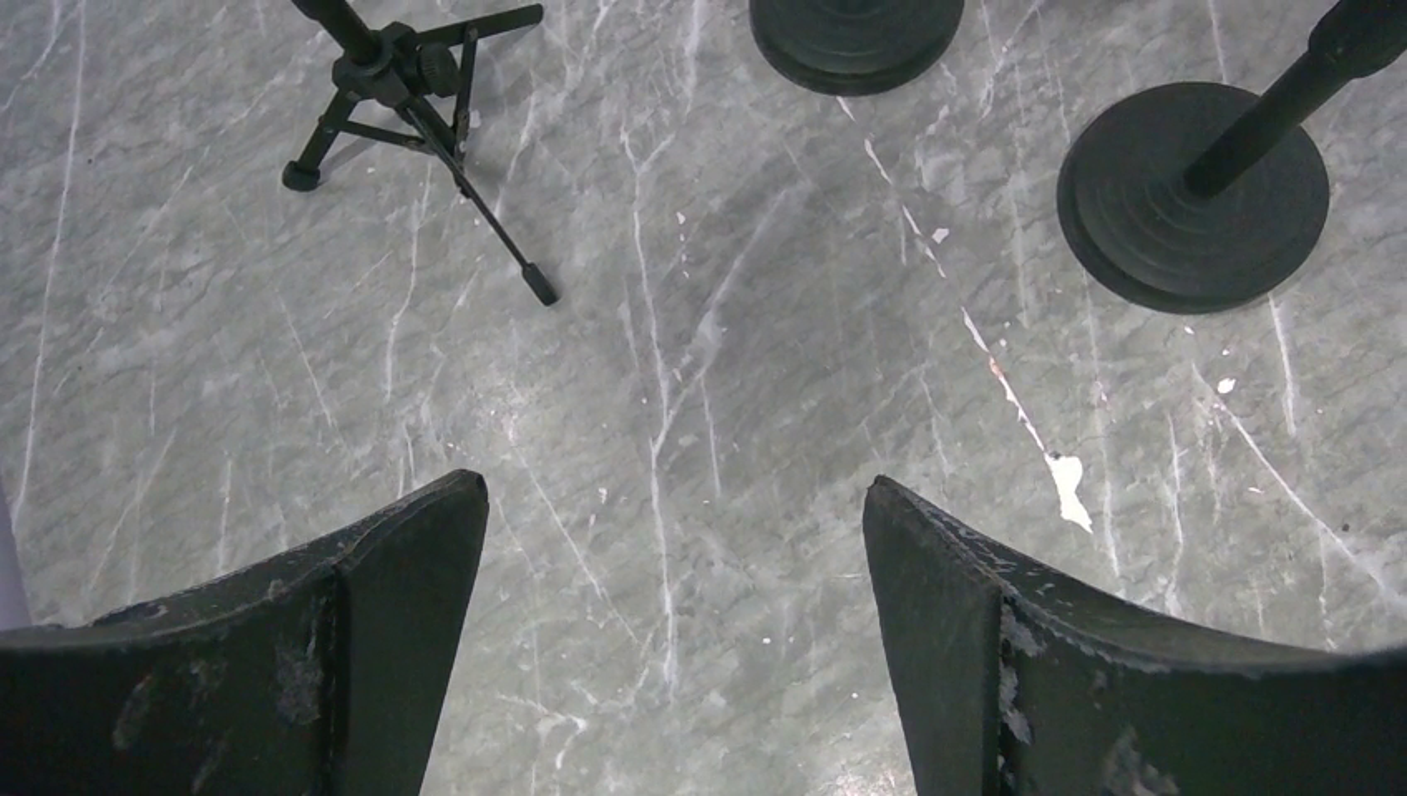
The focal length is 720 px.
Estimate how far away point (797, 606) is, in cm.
32.4
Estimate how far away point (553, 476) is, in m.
0.351
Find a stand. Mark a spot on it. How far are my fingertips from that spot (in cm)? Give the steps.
Where the fingertips would meet: at (672, 486), depth ~ 14.9 cm
Stand: at (1193, 178), depth ~ 30.9 cm
Ahead = object depth - fingertip depth = 30.9 - 14.9 = 16.0 cm
Right of the fingertips ~ 22.1 cm
Down from the fingertips ~ -11.5 cm
Total distance = sqrt(ahead**2 + right**2 + down**2) = sqrt(16.0**2 + 22.1**2 + (-11.5)**2) = 29.6 cm
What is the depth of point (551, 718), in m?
0.330
